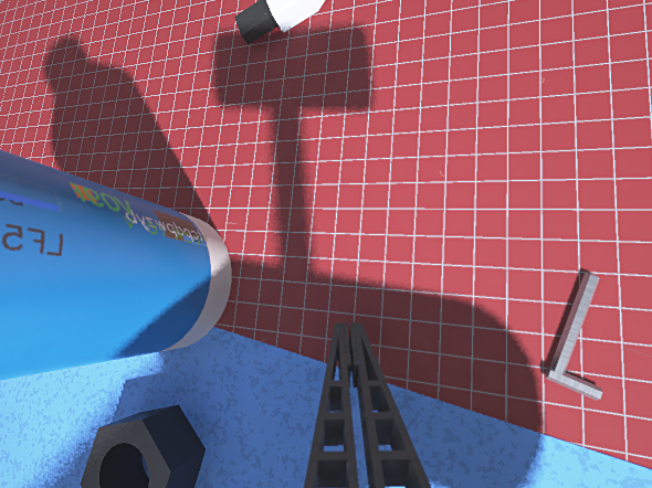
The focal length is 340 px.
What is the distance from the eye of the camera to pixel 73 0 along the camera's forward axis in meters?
0.224

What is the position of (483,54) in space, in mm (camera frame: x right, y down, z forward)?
(62, -75, 134)

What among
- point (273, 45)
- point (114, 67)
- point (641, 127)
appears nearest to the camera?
point (641, 127)

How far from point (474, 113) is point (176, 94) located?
0.492 ft

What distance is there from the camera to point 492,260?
12.2 cm

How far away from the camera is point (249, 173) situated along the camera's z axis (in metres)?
0.159

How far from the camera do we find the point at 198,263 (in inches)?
5.20

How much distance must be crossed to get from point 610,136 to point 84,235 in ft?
0.548

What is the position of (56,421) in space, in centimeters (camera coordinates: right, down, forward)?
(-13.4, 8.8, 17.0)

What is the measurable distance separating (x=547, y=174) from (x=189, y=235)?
13.4 cm

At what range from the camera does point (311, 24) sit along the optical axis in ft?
0.532

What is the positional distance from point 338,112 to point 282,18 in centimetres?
5.4

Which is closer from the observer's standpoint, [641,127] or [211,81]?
[641,127]

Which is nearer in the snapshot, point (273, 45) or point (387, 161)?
point (387, 161)

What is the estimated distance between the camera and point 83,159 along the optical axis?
19.6cm

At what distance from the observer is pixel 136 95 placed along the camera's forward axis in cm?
19.1

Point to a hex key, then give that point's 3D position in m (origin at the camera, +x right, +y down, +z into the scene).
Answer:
(570,340), at (0.077, 0.030, 0.108)

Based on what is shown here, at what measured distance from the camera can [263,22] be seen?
0.159 metres

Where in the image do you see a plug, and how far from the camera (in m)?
[282,6], 0.154 m

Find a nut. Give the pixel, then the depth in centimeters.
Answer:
(161,452), 12.7 centimeters
